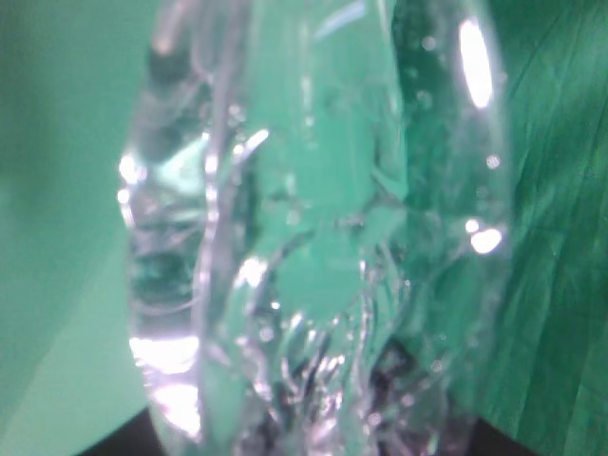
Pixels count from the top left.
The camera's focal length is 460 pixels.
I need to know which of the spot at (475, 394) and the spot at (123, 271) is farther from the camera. the spot at (475, 394)
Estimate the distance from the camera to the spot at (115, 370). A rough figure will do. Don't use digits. twenty-three centimetres
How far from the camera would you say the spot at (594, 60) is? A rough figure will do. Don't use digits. thirty-four centimetres
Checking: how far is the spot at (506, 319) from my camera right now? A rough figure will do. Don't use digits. thirty-four centimetres
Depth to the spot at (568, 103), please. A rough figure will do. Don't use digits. thirty-four centimetres
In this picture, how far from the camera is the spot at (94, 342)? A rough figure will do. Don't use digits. twenty-two centimetres
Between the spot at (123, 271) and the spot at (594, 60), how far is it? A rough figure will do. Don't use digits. thirty-five centimetres
